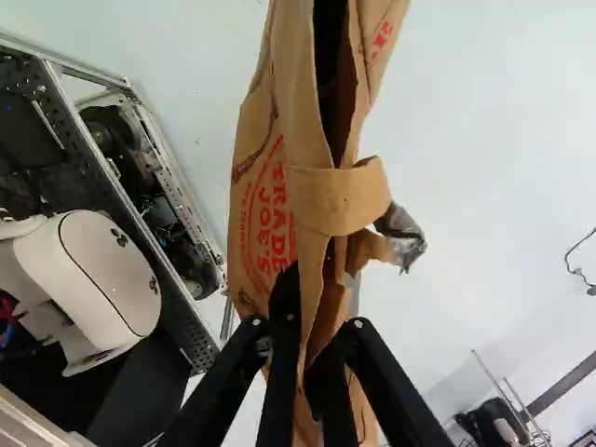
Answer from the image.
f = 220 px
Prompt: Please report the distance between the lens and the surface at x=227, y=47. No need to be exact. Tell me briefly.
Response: Looks like 50 cm.

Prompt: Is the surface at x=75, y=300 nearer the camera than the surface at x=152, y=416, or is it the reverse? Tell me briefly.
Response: The surface at x=75, y=300.

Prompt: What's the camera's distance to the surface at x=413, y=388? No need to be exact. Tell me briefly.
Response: Maybe 9 cm.

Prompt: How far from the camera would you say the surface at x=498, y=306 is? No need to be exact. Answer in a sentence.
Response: That's 105 cm.

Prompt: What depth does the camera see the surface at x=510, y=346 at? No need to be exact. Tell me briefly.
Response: Depth: 121 cm.

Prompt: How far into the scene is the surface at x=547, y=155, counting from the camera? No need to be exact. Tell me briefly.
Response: Depth: 76 cm.

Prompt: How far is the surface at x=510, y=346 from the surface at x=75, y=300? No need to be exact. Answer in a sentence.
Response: I'd say 179 cm.

